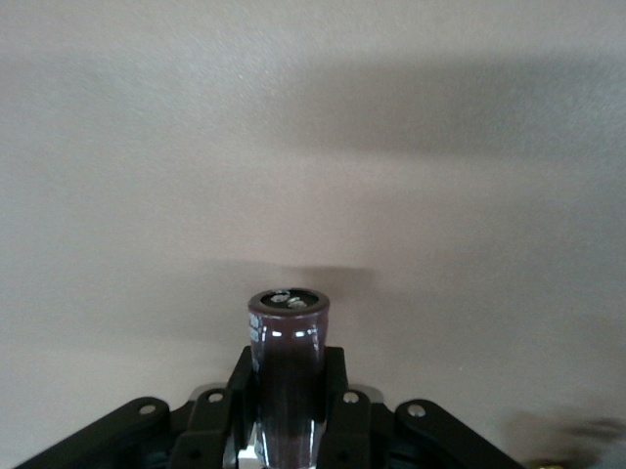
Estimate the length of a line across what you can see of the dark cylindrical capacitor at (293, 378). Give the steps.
Real size ≈ 2.3 cm
Edge pixels: (255, 378), (322, 378)
Size in the image = 322 - 255 = 67 px
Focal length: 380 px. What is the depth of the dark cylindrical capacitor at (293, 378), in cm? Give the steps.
Depth = focal length · real size / size in the image = 380 · 2.3 / 67 = 13.0 cm
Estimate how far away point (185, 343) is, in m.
0.196
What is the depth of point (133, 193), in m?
0.170
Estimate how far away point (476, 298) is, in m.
0.166
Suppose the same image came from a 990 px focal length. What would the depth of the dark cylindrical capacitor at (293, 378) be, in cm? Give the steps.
Depth = focal length · real size / size in the image = 990 · 2.3 / 67 = 34.0 cm
